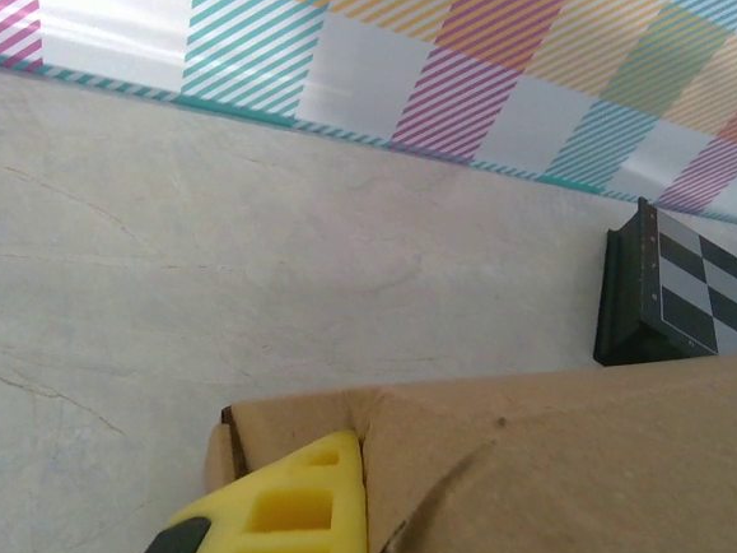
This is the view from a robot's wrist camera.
(1) What's the z-distance of pixel x=544, y=300 from the camera?
a) 488mm
b) 348mm
c) 684mm
Solution: b) 348mm
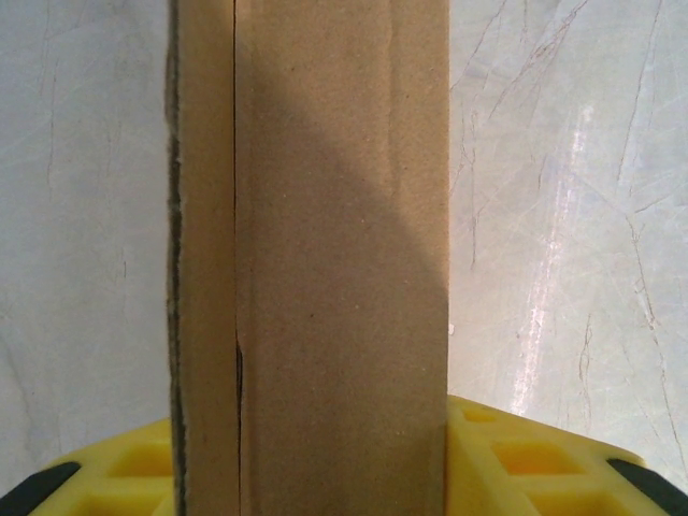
(2) What's the z-distance of pixel x=490, y=290 from the camera?
a) 113mm
b) 212mm
Solution: b) 212mm
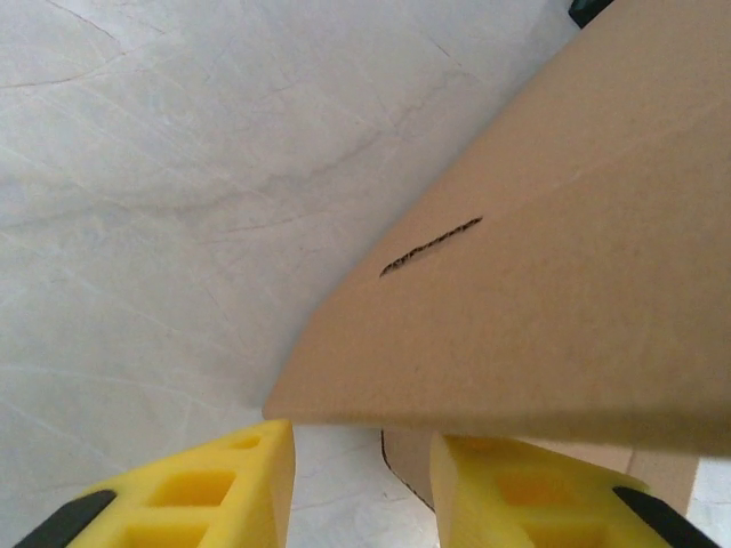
(3) What's the z-distance of pixel x=199, y=123 from the camera?
a) 166mm
b) 301mm
c) 91mm
Solution: a) 166mm
